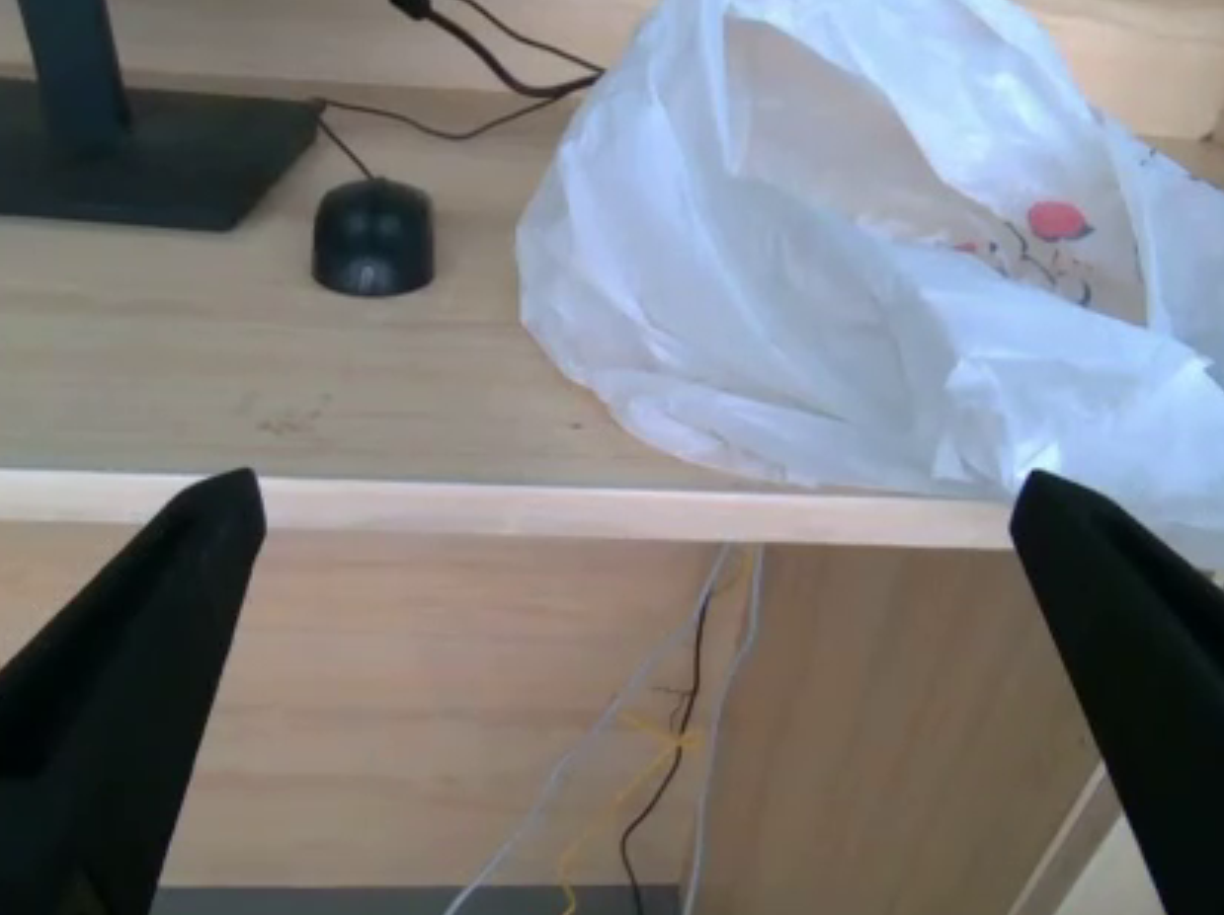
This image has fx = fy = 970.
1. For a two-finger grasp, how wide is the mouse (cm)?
About 5 cm
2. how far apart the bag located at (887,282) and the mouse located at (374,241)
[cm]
About 24 cm
